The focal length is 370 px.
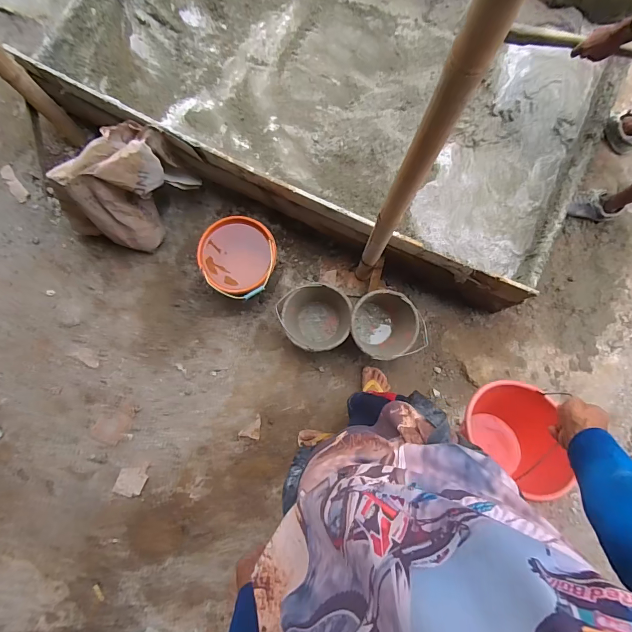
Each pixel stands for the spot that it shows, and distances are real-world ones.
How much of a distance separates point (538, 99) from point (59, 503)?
244.1 cm

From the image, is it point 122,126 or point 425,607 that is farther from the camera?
point 122,126

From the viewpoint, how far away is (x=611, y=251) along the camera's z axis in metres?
1.460

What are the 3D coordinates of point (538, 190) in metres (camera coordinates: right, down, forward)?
(0.832, -0.470, 1.366)

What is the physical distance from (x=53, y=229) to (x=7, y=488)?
1.006m

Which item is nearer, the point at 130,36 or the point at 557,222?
the point at 557,222

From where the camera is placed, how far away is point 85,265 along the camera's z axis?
4.818ft

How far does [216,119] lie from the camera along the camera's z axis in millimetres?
1498

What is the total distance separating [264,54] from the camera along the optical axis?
1.563 meters

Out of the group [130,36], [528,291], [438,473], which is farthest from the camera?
[130,36]

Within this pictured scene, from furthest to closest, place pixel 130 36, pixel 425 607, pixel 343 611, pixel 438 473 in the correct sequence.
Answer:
pixel 130 36 → pixel 438 473 → pixel 343 611 → pixel 425 607

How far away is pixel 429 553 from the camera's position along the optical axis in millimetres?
253

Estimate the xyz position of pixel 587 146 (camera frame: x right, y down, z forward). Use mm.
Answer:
(966, -605, 1302)

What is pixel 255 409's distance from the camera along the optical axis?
1345 millimetres

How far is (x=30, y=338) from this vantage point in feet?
4.557

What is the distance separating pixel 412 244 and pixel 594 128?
855 millimetres

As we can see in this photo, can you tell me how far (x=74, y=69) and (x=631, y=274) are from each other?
2.299 metres

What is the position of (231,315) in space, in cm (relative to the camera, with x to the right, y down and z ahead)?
(-32.4, -0.3, 140.7)

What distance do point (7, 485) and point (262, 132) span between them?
1.681m

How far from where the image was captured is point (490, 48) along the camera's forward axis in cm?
47.4

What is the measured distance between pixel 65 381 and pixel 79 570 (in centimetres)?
67.4

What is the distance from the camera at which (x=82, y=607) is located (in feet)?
4.298

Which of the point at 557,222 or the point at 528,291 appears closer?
the point at 528,291
